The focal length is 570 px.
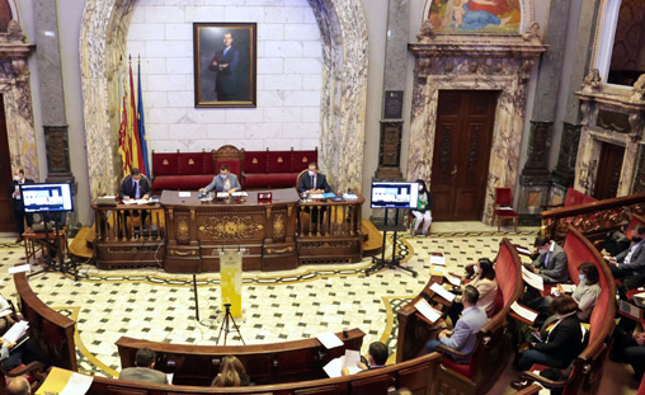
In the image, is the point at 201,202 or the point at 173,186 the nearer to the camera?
the point at 201,202

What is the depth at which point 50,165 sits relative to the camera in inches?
411

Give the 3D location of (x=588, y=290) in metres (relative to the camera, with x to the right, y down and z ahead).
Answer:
(2.87, 1.01, 6.69)

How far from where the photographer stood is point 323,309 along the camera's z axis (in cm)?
827

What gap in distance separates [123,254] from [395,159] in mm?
5672

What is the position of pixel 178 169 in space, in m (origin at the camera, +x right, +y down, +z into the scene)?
(-3.19, -0.62, 12.33)

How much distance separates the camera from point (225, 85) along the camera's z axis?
487 inches

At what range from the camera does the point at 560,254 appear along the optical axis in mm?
8132

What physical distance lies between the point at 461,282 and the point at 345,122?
16.0 feet

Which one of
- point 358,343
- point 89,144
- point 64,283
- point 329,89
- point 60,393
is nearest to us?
point 60,393

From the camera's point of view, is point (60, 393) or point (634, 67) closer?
point (60, 393)

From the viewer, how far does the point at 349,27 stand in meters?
11.1

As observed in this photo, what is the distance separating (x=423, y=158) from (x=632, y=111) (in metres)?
3.59

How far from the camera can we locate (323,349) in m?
5.65

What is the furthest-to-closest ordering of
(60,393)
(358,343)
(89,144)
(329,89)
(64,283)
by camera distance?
(329,89), (89,144), (64,283), (358,343), (60,393)

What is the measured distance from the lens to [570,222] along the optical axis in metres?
9.48

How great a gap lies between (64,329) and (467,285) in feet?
14.9

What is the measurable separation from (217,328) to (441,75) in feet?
22.6

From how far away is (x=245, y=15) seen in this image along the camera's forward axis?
479 inches

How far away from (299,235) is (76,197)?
4.54 meters

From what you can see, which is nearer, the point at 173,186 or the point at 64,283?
the point at 64,283

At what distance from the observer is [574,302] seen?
5839 millimetres

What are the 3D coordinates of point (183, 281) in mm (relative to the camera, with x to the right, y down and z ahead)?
(-2229, 1342, 8926)
